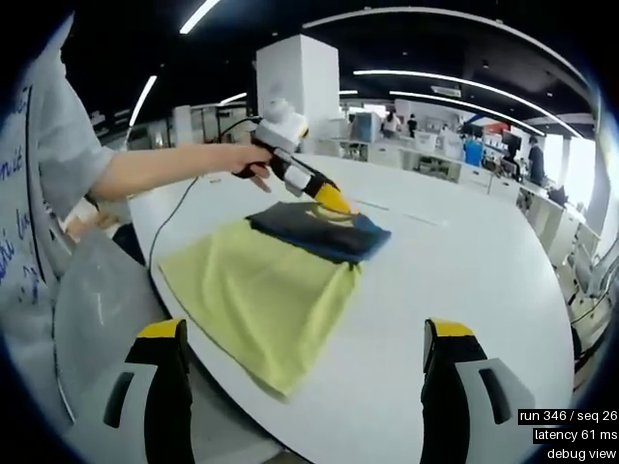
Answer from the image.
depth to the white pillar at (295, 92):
256.2 cm
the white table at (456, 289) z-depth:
27.9 cm
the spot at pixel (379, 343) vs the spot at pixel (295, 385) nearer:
the spot at pixel (295, 385)
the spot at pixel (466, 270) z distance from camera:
31.5 cm
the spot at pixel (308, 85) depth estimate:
249.8 cm
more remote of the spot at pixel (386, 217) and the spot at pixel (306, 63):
the spot at pixel (306, 63)
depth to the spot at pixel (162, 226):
52.2 cm
